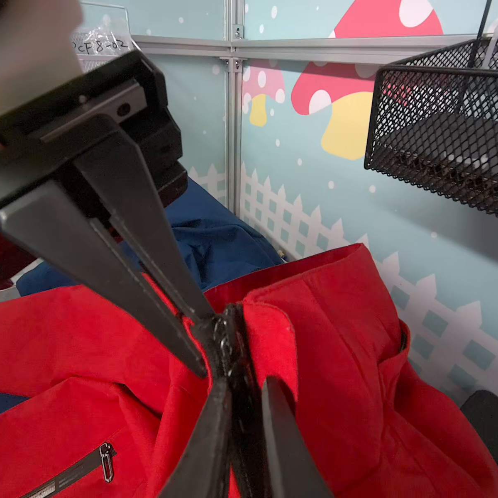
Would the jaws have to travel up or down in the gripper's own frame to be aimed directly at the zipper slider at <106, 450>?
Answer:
Down.
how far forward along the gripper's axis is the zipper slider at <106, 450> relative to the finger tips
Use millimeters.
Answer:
Approx. 114 millimeters.
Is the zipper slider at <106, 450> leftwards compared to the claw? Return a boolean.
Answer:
True
